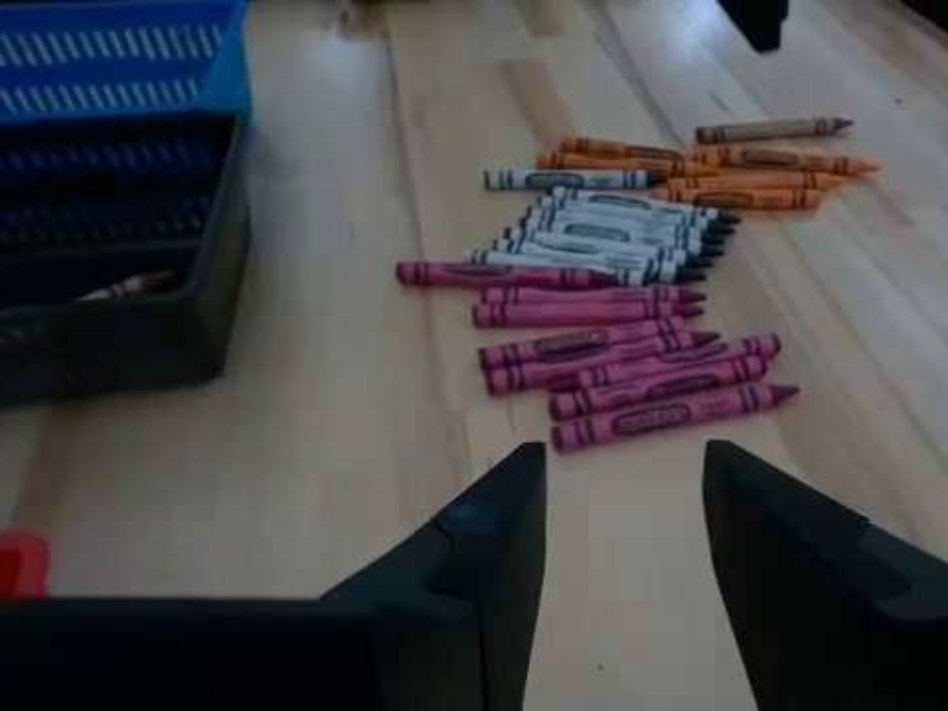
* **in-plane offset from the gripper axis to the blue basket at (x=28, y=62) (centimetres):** left: 28.0, up: 8.3
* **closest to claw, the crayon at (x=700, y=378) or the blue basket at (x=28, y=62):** crayon
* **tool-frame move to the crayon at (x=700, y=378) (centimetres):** right: 3.8, down: 3.2, forward: 11.7
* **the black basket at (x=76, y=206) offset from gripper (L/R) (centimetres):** left: 21.3
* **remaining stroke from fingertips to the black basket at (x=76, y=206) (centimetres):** 17.2
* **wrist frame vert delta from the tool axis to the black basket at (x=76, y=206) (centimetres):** up: 2.2
